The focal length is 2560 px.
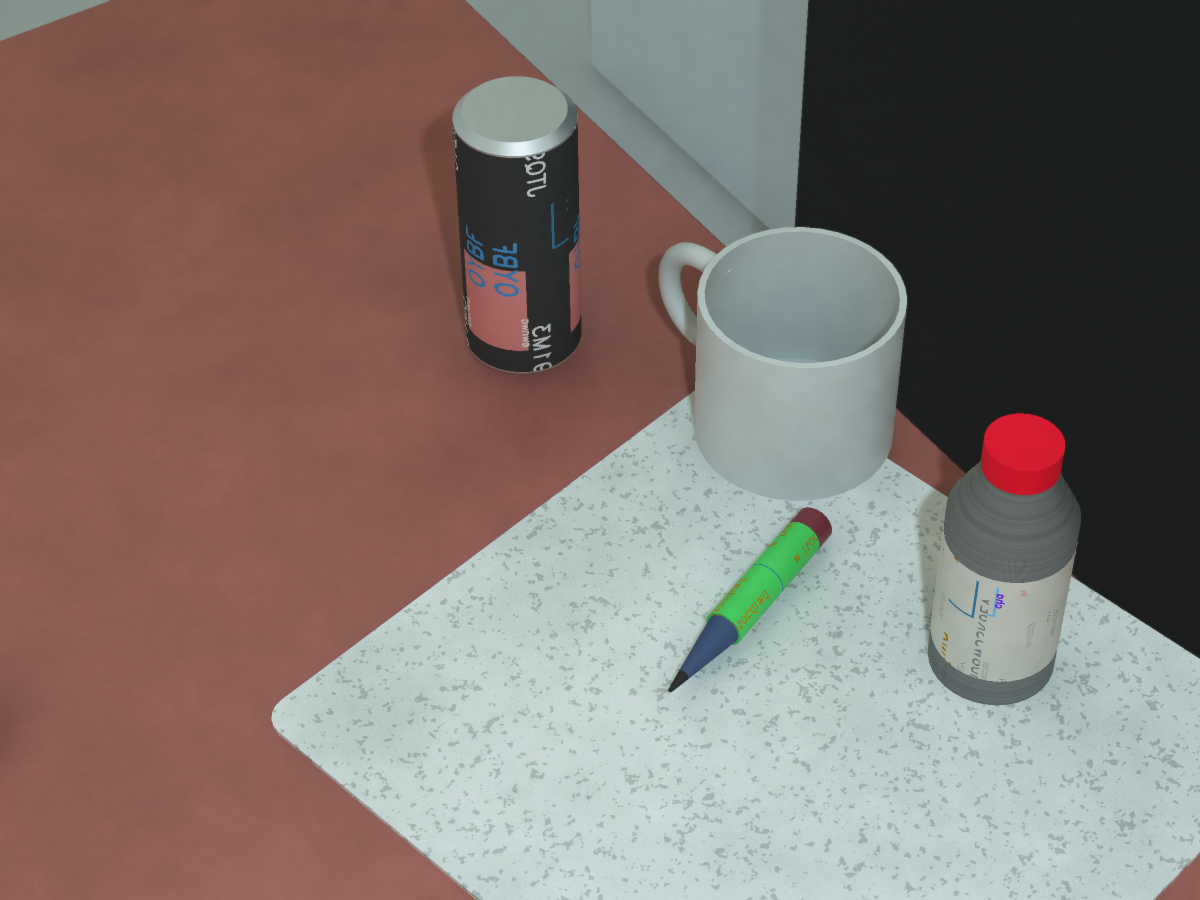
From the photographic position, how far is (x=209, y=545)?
3.583 feet

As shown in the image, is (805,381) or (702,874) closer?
(702,874)

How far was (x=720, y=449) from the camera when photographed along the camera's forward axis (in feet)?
3.623

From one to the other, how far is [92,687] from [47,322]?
22.3 centimetres

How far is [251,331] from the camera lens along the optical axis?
118.5cm

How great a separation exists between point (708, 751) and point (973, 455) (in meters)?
0.789

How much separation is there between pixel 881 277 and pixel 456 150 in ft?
0.622

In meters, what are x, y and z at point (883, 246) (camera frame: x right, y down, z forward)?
(0.194, -0.139, 1.750)

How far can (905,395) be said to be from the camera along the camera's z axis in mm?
1807

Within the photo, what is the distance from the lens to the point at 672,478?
1114 mm

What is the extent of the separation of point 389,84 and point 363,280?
150 millimetres

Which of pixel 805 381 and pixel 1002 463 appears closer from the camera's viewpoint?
pixel 1002 463

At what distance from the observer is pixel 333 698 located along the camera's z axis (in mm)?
1031

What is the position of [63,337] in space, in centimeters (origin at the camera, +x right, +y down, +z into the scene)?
(-24.8, -5.2, 118.3)

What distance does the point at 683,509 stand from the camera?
1101 mm

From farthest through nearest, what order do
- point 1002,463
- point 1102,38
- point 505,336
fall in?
point 1102,38 → point 505,336 → point 1002,463

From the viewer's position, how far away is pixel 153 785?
100.4 cm
